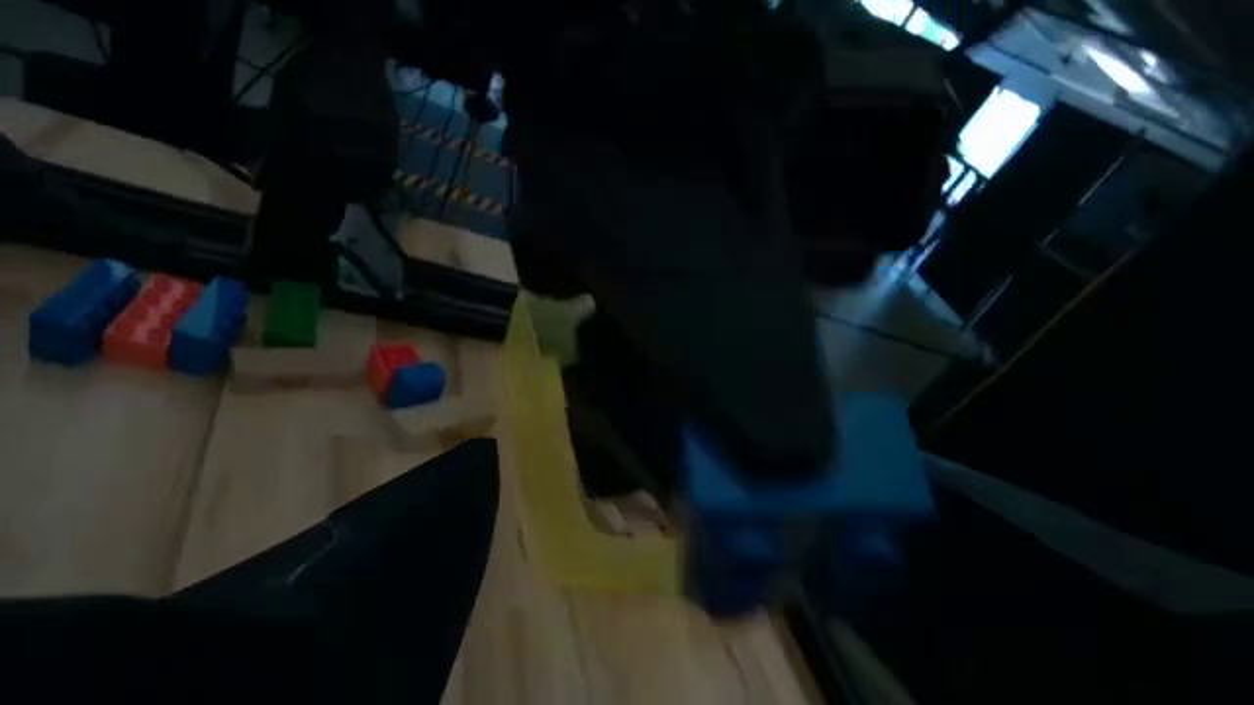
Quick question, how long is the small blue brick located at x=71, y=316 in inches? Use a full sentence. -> Based on the photo, the length of the small blue brick located at x=71, y=316 is estimated at 2.6 inches.
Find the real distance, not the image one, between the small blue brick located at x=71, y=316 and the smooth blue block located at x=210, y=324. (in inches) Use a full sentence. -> The real-world distance between the small blue brick located at x=71, y=316 and the smooth blue block located at x=210, y=324 is approximately 2.5 inches.
